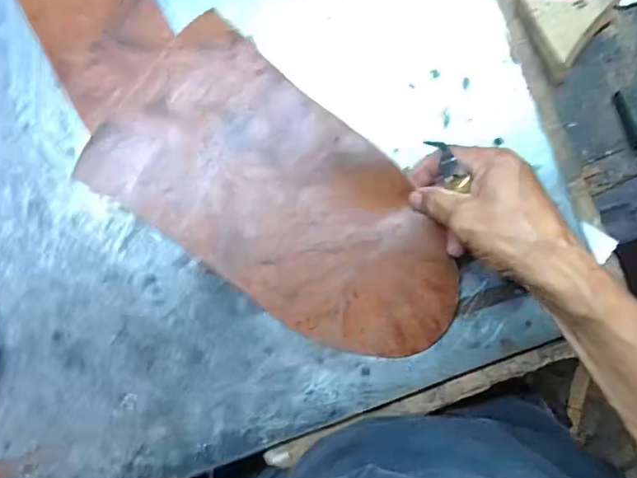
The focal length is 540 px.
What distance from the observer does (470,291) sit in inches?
16.89

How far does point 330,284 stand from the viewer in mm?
426

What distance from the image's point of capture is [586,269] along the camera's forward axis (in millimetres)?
318

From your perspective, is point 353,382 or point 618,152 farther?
point 618,152

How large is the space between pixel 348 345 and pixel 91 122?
10.36 inches

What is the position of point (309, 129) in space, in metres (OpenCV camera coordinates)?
(-0.007, -0.086, 0.426)

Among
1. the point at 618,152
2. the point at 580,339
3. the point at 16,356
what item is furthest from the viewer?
the point at 618,152

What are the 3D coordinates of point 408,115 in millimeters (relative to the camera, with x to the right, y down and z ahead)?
(73, -100, 438)

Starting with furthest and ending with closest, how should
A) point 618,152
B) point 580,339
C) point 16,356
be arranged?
point 618,152, point 16,356, point 580,339

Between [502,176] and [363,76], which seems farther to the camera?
[363,76]

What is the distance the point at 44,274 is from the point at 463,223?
0.312 metres

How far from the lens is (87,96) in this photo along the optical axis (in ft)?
1.370

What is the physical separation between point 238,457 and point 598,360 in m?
0.266

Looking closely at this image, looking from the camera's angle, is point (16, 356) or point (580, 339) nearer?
point (580, 339)

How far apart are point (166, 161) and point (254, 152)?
69mm

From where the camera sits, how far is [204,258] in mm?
425

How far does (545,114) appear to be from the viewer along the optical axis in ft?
1.465

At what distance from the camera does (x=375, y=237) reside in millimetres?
421

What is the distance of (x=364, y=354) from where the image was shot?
0.424m

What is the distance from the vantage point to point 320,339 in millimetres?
425

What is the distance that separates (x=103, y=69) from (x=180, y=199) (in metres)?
0.117

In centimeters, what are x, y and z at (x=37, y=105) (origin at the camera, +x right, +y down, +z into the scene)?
(-21.6, -10.3, 41.8)

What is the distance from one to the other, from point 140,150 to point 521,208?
0.924ft
